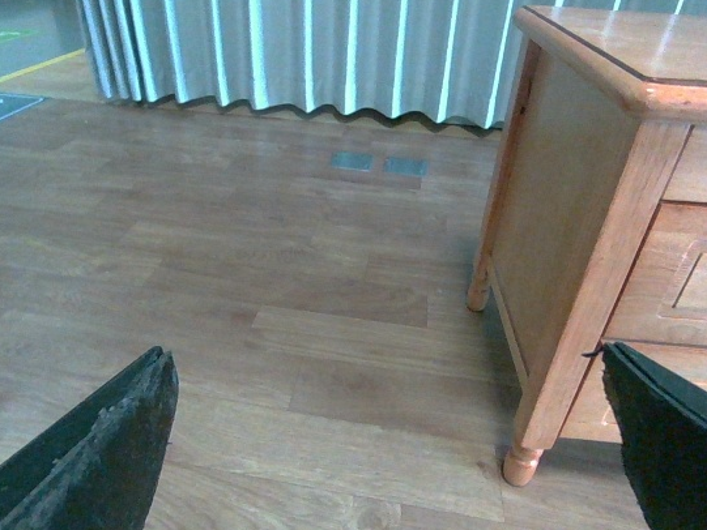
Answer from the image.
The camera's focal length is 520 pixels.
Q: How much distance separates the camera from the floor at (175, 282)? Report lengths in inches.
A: It's 39 in away.
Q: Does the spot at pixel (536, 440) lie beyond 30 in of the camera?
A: No
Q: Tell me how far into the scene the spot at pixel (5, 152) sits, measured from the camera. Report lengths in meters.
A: Approximately 1.43 m.
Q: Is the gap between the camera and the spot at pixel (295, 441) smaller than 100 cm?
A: Yes
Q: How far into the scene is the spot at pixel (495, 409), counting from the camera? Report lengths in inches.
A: 31 in or so.
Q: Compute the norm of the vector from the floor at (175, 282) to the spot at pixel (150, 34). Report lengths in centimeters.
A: Looks like 114 cm.
